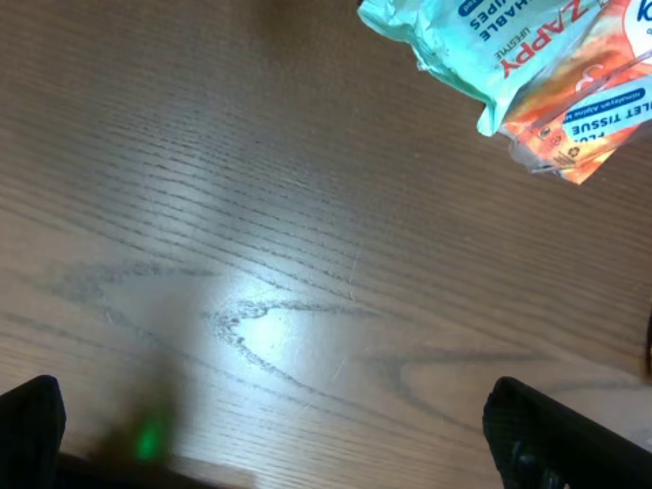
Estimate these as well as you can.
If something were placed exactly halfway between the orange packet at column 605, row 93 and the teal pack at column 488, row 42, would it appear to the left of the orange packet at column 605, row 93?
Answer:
yes
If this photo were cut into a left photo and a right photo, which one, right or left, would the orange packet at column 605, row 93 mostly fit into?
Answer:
right
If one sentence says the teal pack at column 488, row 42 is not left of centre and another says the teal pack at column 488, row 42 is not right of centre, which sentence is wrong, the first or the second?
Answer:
the second
